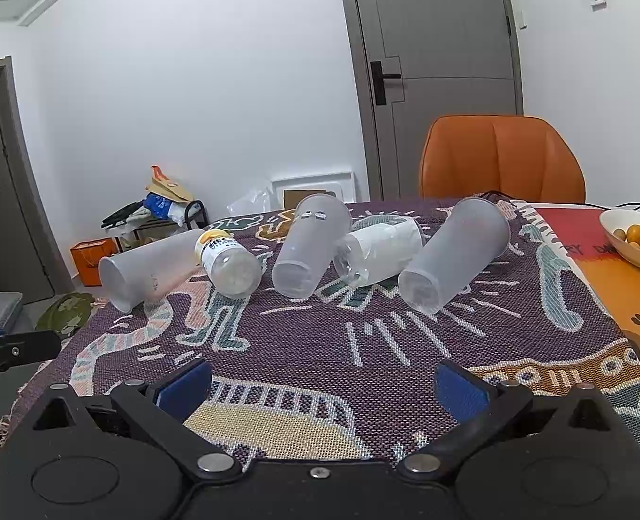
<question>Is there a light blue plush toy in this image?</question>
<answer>no</answer>
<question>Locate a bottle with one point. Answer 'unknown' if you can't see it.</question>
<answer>(228, 263)</answer>
